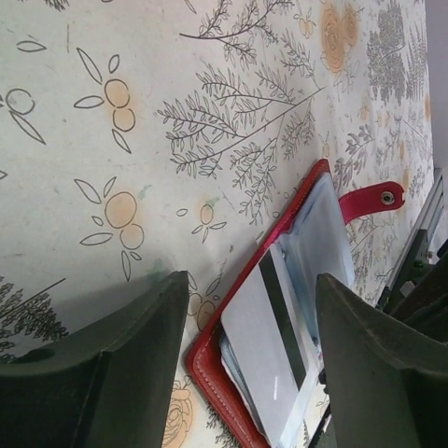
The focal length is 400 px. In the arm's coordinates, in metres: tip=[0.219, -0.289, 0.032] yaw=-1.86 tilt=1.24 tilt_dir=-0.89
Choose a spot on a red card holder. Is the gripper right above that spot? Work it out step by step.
Red card holder: at (378, 198)
Spot straight below the gripper: (199, 275)
Error right in the picture ≈ 0.150 m
Error up in the picture ≈ 0.042 m
Picture right, in the arm's axes = (cos(yaw), sin(yaw)) = (cos(-1.86), sin(-1.86)) = (-0.285, -0.958)
Picture up, in the arm's axes = (-sin(yaw), cos(yaw)) = (0.958, -0.285)
Move = error right × picture right + error up × picture up = 0.150 × (-0.285, -0.958) + 0.042 × (0.958, -0.285) = (-0.003, -0.156) m
Goal = tip + move = (0.219, -0.289) + (-0.003, -0.156) = (0.216, -0.445) m
Distance to move = √((-0.003)² + (-0.156)²) = 0.156 m
Lined up (within 0.02 m)? 0.156 ≥ 0.02, so no
